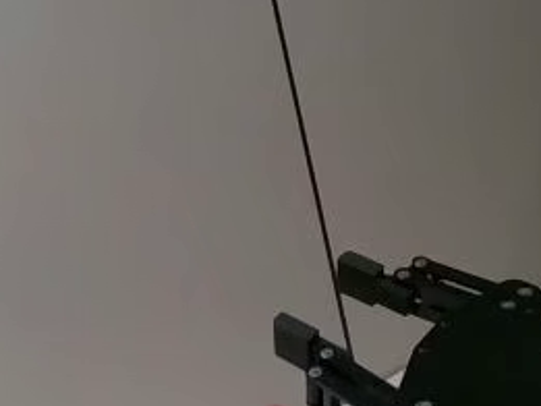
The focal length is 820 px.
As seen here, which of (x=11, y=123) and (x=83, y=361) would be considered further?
(x=83, y=361)

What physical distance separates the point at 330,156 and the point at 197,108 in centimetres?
11.5

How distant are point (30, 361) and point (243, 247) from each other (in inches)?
6.52

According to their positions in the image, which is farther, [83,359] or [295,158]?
[295,158]

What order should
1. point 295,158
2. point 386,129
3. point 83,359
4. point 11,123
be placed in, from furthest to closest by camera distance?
point 386,129 > point 295,158 > point 83,359 > point 11,123

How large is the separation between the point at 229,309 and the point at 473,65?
0.275 meters

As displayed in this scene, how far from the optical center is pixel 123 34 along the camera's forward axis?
492mm

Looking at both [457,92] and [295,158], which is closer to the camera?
[295,158]

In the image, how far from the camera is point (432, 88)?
64.3cm

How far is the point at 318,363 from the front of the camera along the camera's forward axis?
289mm

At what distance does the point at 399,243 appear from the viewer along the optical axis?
650 mm

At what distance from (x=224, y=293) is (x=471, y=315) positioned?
28.5 centimetres

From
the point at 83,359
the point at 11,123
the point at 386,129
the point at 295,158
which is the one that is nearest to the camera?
the point at 11,123

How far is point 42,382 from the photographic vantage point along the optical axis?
0.492 metres

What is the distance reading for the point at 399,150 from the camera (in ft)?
2.081

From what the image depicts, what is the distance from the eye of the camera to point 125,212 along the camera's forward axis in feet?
1.674

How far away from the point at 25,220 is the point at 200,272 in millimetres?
129

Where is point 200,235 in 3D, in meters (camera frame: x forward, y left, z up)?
(0.545, 0.048, -0.022)

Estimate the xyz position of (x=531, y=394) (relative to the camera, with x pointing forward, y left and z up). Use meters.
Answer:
(0.268, -0.083, -0.062)

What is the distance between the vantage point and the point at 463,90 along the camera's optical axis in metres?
0.662

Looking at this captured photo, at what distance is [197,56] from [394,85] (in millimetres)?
168

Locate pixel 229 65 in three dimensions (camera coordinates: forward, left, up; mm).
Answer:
(538, 28, 89)

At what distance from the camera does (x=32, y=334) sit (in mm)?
484
